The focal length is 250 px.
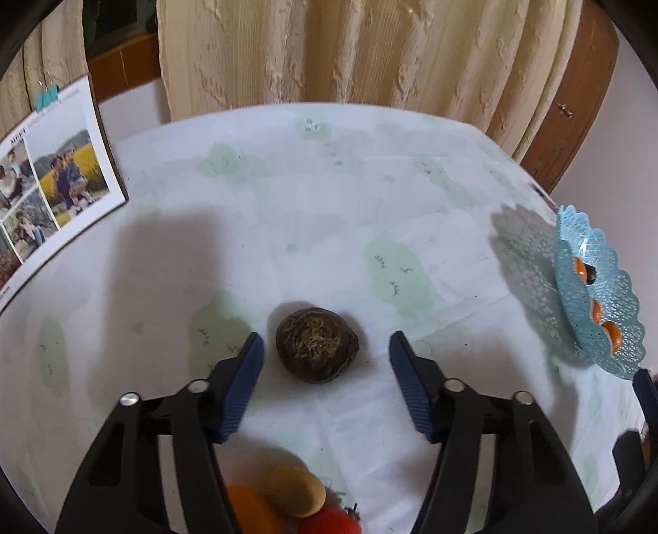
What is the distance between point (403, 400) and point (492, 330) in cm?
8.8

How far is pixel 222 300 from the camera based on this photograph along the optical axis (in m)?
0.144

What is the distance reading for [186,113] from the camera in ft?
1.252

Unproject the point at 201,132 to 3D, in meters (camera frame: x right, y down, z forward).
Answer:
(-0.145, -0.160, 0.234)

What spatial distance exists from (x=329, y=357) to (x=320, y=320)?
0.064 feet

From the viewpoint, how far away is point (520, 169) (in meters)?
0.341

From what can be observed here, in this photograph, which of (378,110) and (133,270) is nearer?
(133,270)

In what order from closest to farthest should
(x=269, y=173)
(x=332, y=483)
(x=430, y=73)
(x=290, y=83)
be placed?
(x=332, y=483)
(x=269, y=173)
(x=290, y=83)
(x=430, y=73)

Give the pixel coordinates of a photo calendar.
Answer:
(54, 180)

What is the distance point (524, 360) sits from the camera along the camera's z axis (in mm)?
140

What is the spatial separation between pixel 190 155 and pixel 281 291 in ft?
0.644

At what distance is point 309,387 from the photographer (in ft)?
0.405

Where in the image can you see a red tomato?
(329,523)

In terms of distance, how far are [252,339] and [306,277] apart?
6.4 centimetres

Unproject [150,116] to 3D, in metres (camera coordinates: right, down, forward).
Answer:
(-0.409, -0.360, 0.396)

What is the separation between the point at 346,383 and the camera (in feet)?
0.415

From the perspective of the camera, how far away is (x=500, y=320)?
0.158 metres

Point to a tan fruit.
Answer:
(296, 491)

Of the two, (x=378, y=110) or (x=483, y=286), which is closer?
(x=483, y=286)

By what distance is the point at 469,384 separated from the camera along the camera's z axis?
129 mm
